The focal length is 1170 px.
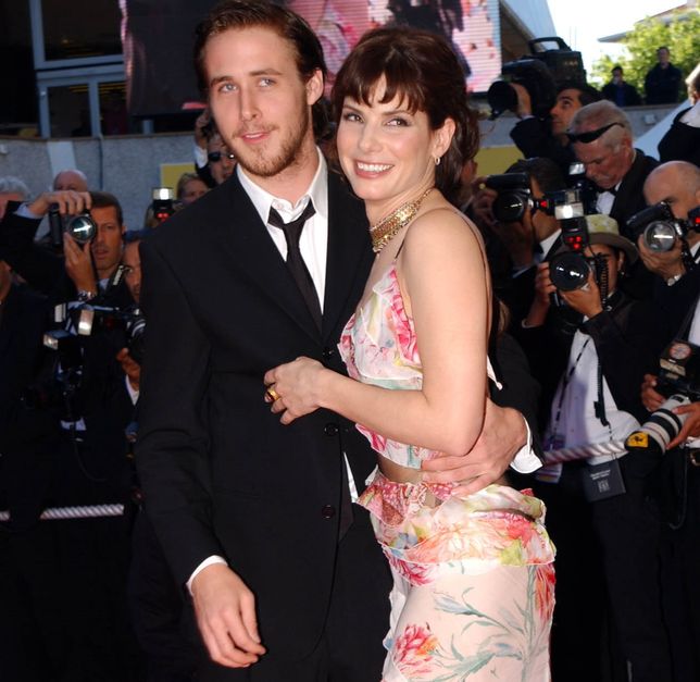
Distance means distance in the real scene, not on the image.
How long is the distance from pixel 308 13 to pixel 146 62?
90.9 inches

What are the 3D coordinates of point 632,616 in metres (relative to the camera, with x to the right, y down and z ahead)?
(1.13, 1.10, 4.65)

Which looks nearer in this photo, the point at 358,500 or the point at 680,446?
the point at 358,500

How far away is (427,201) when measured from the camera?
2.61m

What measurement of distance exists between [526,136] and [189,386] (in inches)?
165

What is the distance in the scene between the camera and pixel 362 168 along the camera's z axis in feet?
8.64

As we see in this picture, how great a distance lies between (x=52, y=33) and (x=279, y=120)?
61.5 ft

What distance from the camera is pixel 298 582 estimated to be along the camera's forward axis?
265cm

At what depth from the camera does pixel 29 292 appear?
5688 mm

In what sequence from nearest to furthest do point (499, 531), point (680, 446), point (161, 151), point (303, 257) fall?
point (499, 531), point (303, 257), point (680, 446), point (161, 151)

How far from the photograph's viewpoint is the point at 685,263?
486 cm

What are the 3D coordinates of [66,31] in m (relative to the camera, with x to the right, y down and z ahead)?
(-4.92, -5.38, 20.23)

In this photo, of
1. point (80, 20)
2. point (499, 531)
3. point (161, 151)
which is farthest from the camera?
point (80, 20)

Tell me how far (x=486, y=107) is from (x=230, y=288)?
1280cm

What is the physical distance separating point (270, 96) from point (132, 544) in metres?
2.76

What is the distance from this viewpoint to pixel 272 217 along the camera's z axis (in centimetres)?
285

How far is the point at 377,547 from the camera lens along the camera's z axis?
275 centimetres

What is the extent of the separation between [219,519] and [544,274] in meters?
2.59

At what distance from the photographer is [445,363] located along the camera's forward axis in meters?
2.29

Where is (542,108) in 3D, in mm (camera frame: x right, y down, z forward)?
(1063, -1282, 6422)

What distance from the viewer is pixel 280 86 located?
290 centimetres

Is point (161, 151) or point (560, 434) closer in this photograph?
point (560, 434)

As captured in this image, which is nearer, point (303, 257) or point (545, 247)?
point (303, 257)
